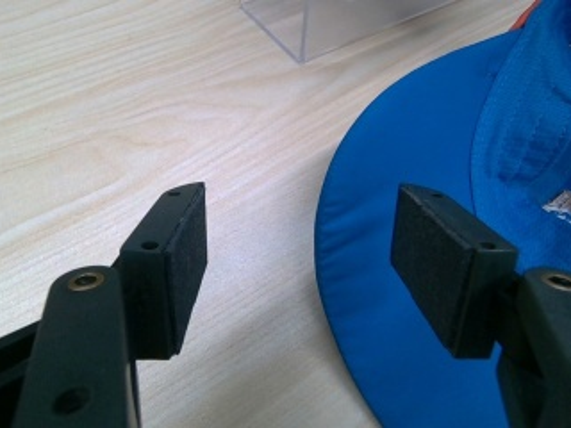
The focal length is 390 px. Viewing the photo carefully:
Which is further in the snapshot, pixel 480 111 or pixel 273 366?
pixel 480 111

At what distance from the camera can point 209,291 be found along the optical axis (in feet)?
0.45

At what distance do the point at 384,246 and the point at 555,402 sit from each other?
7.8 cm

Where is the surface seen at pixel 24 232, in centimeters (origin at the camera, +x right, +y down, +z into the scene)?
(-9.9, 0.7, 14.3)

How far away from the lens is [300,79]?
0.20 meters

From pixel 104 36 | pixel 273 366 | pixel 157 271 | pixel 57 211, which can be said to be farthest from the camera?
pixel 104 36

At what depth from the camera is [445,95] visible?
15.0 centimetres

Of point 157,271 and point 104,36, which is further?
point 104,36

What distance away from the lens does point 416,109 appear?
0.14 metres

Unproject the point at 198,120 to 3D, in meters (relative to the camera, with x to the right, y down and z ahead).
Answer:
(-0.040, -0.044, 0.179)

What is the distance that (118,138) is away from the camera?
170 millimetres

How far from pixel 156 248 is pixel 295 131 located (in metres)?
0.12

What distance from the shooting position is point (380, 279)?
0.12 m

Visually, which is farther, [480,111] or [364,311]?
[480,111]

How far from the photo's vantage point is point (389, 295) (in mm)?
120

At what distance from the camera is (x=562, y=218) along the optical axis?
14.4 cm

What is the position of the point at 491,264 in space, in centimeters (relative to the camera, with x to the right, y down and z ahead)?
(3.6, 0.9, 6.9)

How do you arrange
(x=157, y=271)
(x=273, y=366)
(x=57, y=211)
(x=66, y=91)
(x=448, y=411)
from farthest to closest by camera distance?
(x=66, y=91), (x=57, y=211), (x=273, y=366), (x=448, y=411), (x=157, y=271)

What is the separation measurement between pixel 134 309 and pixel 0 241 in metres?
0.10

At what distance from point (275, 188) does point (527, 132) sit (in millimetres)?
102

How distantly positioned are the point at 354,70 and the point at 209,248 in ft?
0.41

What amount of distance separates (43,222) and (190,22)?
0.14m

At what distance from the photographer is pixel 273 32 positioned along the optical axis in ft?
0.71
